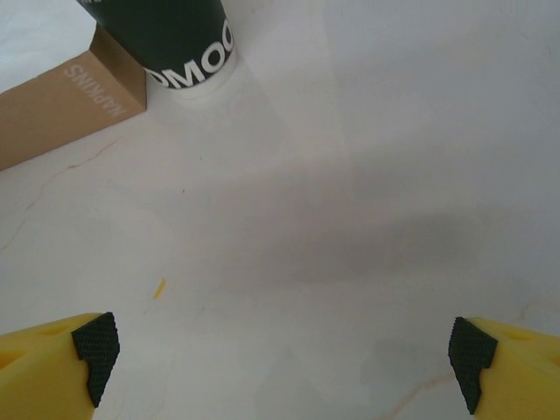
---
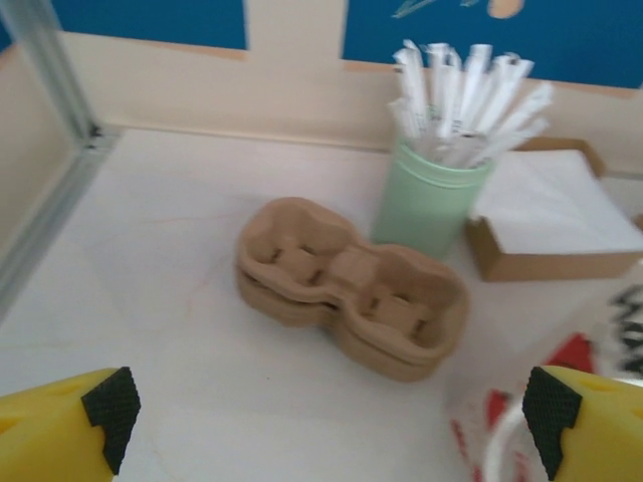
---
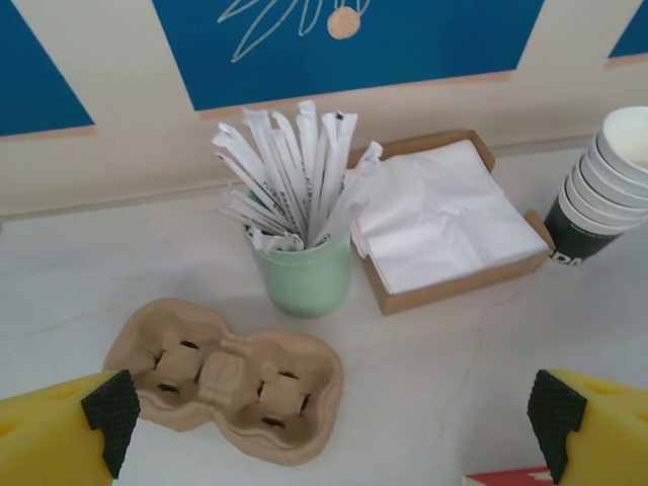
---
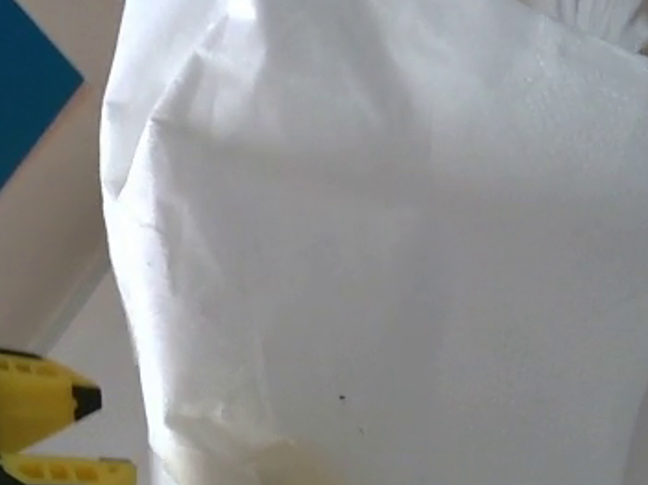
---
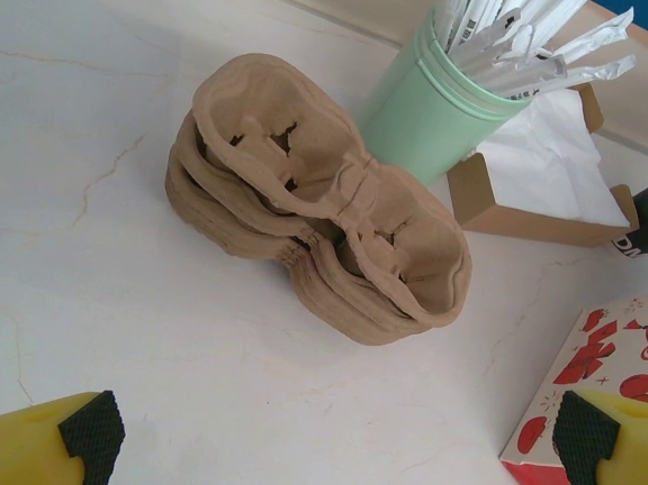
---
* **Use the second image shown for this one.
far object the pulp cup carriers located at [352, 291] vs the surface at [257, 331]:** The surface at [257, 331].
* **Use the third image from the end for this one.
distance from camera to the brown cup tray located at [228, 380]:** 354 millimetres.
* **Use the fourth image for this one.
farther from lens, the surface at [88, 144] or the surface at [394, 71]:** The surface at [88, 144].
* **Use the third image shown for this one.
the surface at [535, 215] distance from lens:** 480 millimetres.
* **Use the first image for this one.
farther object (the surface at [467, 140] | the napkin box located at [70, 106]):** The napkin box located at [70, 106].
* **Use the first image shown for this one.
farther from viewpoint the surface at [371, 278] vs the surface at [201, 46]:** The surface at [201, 46].
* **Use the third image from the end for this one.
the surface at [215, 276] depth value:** 515 millimetres.
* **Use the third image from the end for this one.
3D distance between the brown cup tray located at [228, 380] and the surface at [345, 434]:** 144 millimetres.
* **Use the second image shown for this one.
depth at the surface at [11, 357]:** 376 millimetres.
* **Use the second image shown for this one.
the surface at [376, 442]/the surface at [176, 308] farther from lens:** The surface at [176, 308].
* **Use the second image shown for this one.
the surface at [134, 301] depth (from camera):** 422 millimetres.
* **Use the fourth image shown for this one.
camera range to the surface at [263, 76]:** 105 millimetres.
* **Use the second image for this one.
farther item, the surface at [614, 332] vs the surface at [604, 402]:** The surface at [614, 332].
